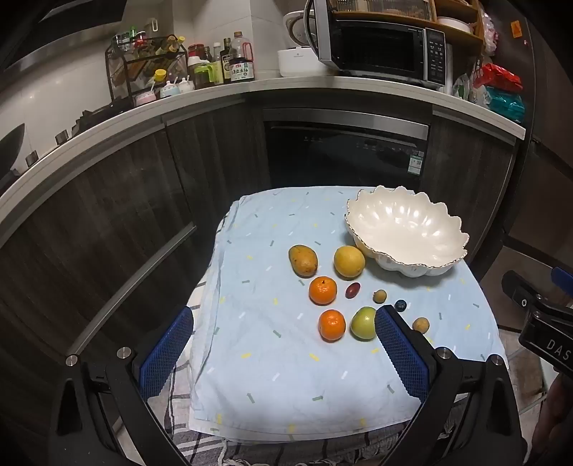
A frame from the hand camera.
Calculate the distance from the mango at x=303, y=261 to the yellow lemon at x=349, y=262. Answer in cm. 8.1
How far would I have to move to get from the pale blue cloth at x=272, y=387 to the green apple at x=362, y=323 in a straight line (cm)? 15.4
What's the range from the camera to the green apple (cm)? 28.1
Does the yellow lemon fit in 10 cm of space side to side? (Y/N) Y
Given the pale blue cloth and the mango, return the one closer to the camera. pale blue cloth
